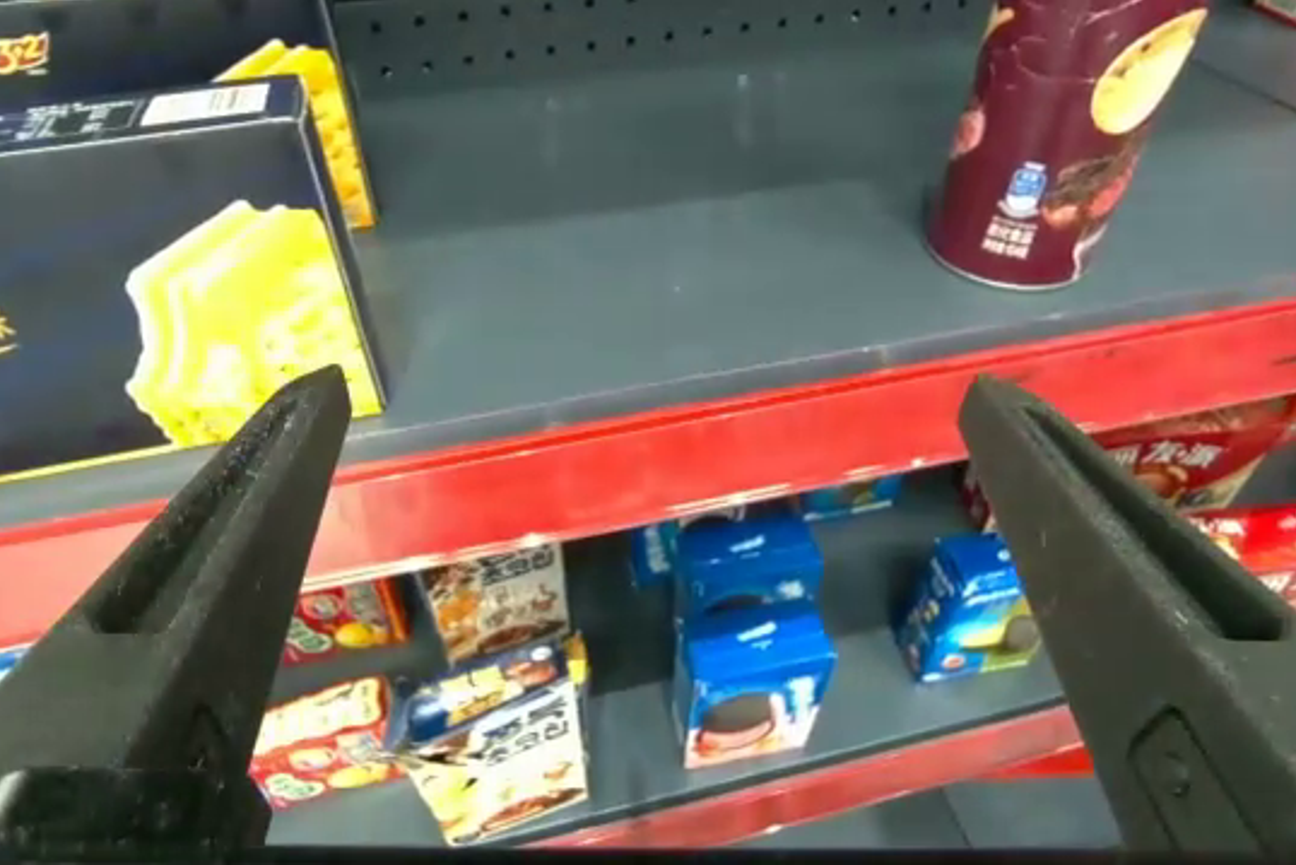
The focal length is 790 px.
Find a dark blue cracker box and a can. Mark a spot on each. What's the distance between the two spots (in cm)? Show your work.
Dark blue cracker box: pixel (969, 627), depth ≈ 59.6 cm
Can: pixel (1082, 56), depth ≈ 26.1 cm
Offset across the image ≈ 29.5 cm
Depth offset = 59.6 − 26.1 = 33.5 cm
Straight-line distance = √(offset across the image² + depth offset²) = √(29.5² + 33.5²) = 44.6 cm
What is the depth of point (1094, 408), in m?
0.325
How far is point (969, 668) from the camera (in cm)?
64.0
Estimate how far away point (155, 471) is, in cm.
27.6
